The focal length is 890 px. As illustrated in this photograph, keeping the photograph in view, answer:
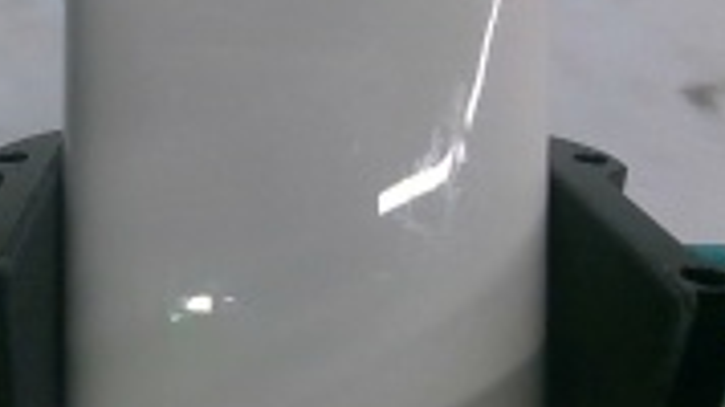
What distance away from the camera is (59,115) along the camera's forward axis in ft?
0.67

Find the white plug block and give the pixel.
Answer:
(299, 209)

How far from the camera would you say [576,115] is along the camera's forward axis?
0.22m

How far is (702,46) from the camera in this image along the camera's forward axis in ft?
0.77

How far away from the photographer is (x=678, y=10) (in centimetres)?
23.5

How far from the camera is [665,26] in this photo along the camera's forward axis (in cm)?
23.4

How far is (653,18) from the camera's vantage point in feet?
0.77
